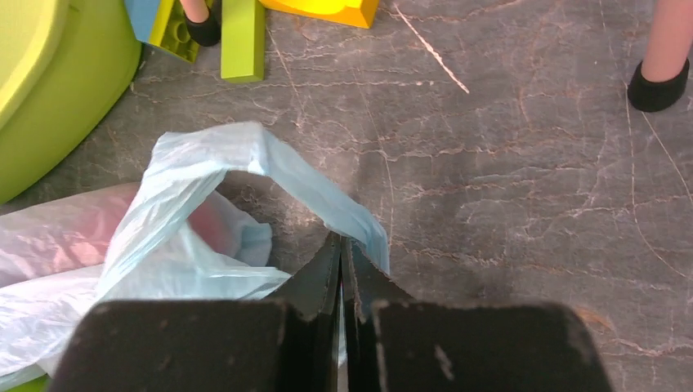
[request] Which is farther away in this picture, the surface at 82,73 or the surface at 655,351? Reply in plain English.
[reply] The surface at 82,73, I'd say.
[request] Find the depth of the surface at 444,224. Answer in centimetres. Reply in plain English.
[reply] Maybe 19.9 cm.
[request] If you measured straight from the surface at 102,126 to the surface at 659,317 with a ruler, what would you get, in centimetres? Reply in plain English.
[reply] They're about 37.4 cm apart.
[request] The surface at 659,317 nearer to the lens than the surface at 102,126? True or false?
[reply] True
